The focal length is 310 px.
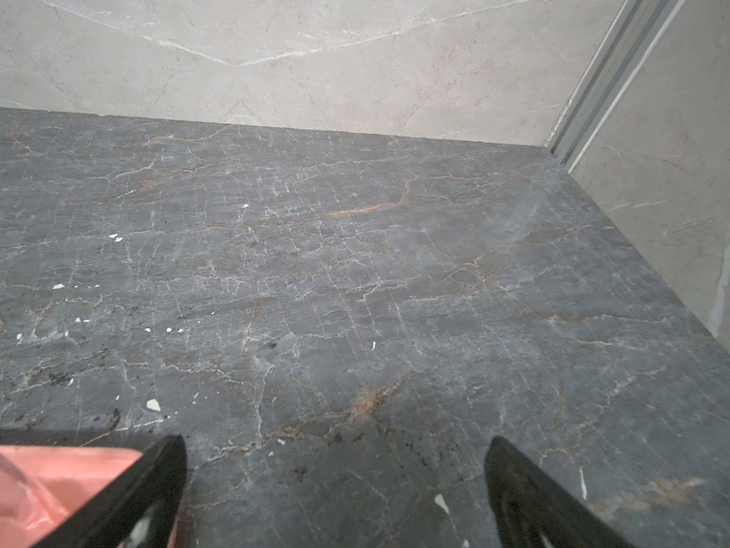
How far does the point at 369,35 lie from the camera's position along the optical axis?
35.8 centimetres

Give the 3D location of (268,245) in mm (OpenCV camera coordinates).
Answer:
(-84, -23, 254)

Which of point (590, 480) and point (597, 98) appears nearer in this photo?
point (590, 480)

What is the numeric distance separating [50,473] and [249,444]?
0.092 meters

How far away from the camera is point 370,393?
0.187m

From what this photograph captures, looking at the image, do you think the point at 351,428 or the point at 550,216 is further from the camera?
the point at 550,216

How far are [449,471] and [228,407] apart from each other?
12.5 centimetres

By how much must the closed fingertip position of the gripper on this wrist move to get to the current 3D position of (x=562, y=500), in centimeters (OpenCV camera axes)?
(5.2, -0.5, -2.3)

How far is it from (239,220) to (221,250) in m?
0.038

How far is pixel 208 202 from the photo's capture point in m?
0.278

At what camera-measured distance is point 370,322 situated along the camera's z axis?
219 mm

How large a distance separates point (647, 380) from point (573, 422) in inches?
2.77

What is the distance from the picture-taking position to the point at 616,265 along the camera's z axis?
0.298m

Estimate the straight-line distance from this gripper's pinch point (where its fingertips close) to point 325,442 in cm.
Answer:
8.1

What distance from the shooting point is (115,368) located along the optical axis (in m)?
0.171

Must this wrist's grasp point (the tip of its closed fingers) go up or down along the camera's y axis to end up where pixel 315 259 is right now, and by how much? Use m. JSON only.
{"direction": "up", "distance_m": 0.062}

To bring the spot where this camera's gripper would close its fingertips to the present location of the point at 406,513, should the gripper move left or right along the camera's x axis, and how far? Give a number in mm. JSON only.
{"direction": "right", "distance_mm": 30}

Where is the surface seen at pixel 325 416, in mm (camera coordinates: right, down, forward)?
(-24, 76, 174)

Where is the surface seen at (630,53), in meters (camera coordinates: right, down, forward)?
(0.295, -0.231, 0.379)

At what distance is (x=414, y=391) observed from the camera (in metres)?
0.192

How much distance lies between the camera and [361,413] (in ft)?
0.585

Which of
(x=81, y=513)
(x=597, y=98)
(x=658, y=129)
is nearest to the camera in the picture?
(x=81, y=513)

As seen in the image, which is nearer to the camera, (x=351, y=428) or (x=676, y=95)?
(x=351, y=428)

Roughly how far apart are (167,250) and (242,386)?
0.132m

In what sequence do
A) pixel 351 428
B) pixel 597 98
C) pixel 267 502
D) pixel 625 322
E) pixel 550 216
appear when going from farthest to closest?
pixel 597 98
pixel 550 216
pixel 625 322
pixel 351 428
pixel 267 502

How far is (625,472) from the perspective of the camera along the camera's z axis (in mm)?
182

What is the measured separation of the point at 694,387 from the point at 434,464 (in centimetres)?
19.0
